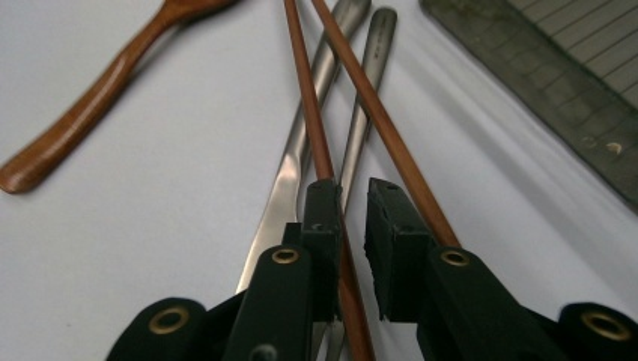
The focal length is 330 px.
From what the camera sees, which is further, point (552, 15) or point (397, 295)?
point (552, 15)

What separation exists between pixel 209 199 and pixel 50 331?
0.075 metres

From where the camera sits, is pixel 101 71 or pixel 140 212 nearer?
pixel 140 212

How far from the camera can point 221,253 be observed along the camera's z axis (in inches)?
5.09

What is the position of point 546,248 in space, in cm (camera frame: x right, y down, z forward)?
(8.7, 2.5, 12.3)

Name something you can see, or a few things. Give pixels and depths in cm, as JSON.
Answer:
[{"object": "wooden spoon", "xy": [91, 97], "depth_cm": 15.3}]

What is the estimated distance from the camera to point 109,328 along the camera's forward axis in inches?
4.77

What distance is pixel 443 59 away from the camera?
0.159 m

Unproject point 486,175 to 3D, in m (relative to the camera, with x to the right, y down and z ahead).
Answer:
(0.070, -0.003, 0.135)

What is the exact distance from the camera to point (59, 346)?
0.393ft

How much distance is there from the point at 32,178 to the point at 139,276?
69 millimetres

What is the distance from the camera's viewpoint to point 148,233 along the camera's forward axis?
134mm

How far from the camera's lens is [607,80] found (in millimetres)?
149

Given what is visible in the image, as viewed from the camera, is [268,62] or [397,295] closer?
[397,295]

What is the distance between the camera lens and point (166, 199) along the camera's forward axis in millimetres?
139

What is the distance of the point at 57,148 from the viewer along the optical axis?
14.7 centimetres

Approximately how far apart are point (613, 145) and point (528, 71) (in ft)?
0.136

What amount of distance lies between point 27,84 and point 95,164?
0.221ft
